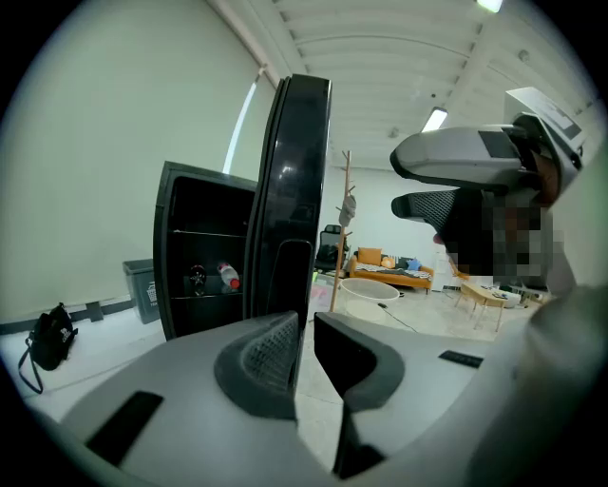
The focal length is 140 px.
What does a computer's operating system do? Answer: It manages the computer's hardware and lets other programs run on it.
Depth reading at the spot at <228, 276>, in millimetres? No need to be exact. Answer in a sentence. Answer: From where the picture was taken, the spot at <228, 276> is about 533 millimetres away.
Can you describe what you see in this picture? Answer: A wide-angle view past a gripper's jaws shows a small black fridge with its door open, a second gripper at the right, and a bright room with a coat stand, a sofa and a wooden table in the background.
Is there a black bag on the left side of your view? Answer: Yes, a black bag with a strap is on the left.
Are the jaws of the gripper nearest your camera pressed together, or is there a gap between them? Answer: There is a gap
